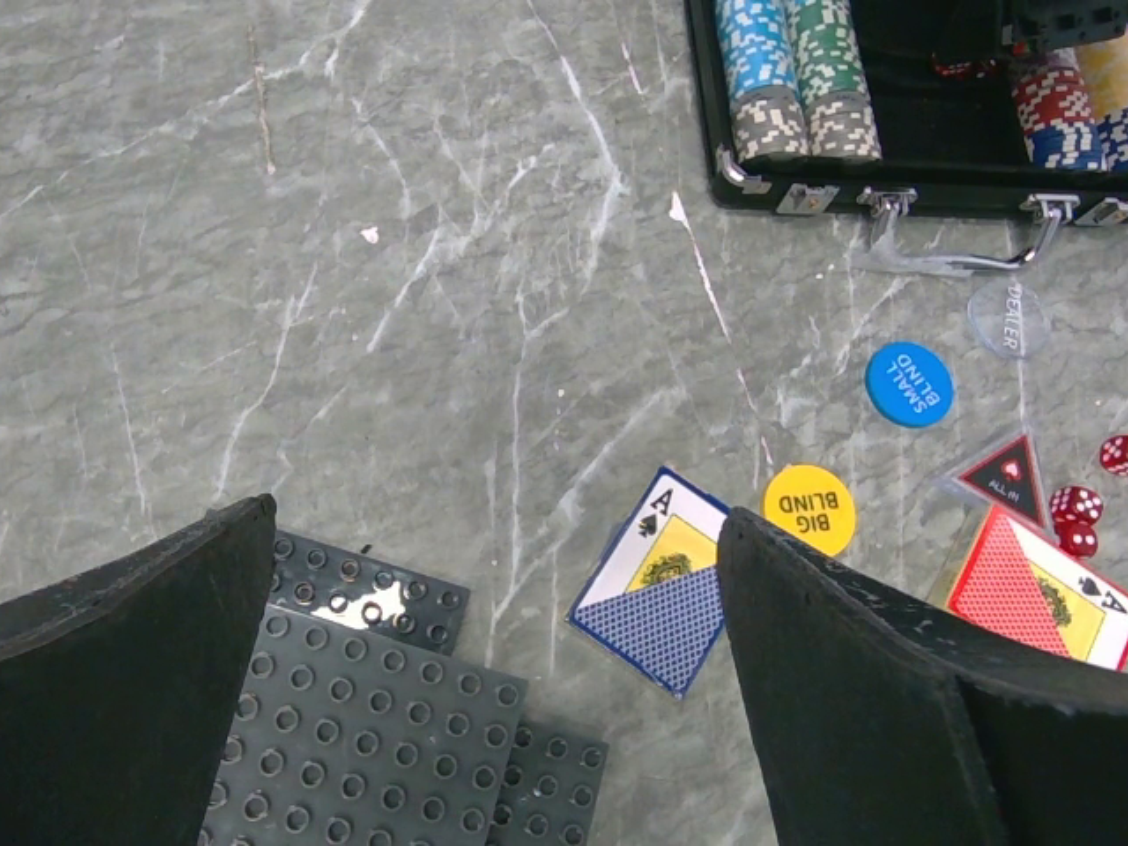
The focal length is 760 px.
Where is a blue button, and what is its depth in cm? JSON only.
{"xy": [908, 379], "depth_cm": 42.5}
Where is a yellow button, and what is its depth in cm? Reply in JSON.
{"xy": [809, 503], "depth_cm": 39.5}
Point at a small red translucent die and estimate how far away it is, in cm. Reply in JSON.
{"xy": [1074, 501], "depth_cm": 40.2}
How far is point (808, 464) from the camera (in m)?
0.41
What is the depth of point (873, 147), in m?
0.42
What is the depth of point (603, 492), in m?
0.39
